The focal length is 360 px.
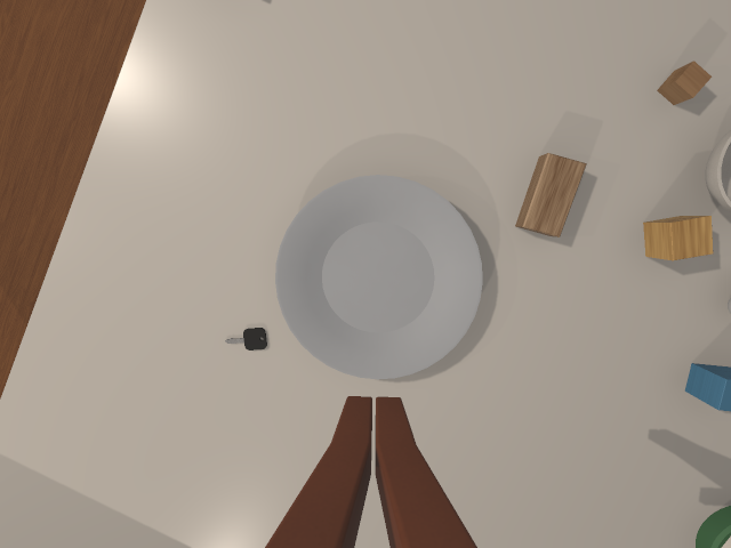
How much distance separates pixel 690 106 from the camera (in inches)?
12.93

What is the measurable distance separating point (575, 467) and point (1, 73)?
171.5 centimetres

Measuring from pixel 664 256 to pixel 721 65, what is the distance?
0.18 m

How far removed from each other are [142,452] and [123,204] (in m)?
0.28

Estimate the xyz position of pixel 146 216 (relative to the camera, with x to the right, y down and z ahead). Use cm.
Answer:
(-22.6, -6.0, 36.9)

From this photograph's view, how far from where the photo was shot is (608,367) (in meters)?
0.37

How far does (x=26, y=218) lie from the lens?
1.15m

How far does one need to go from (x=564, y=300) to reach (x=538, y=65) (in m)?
0.23

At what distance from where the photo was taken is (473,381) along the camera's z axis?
37.9 cm

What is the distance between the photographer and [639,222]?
0.35 meters

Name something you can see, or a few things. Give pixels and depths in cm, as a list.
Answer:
- block (551, 194): 32.5 cm
- plate (378, 276): 36.3 cm
- key (251, 339): 38.1 cm

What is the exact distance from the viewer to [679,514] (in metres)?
0.39

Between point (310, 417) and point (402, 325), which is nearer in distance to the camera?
point (402, 325)

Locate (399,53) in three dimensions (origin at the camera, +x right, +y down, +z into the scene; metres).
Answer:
(0.031, -0.206, 0.333)

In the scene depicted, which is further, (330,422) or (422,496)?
(330,422)

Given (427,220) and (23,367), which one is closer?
(427,220)

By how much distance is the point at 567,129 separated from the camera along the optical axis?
0.34 meters

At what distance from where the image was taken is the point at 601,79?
12.94 inches
